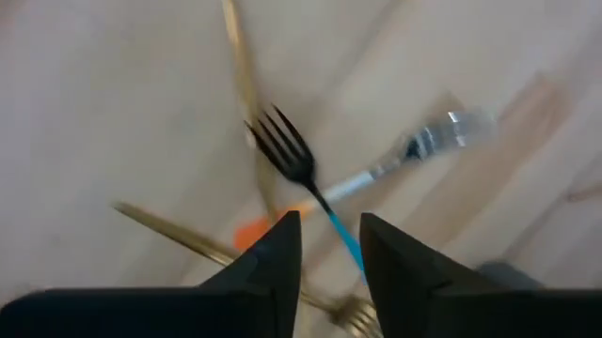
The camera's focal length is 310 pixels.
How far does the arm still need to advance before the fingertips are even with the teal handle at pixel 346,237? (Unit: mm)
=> About 80 millimeters, forward only.
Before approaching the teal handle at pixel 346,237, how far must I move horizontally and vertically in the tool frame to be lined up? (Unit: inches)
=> Shift 0.7 inches right and 2.2 inches down.
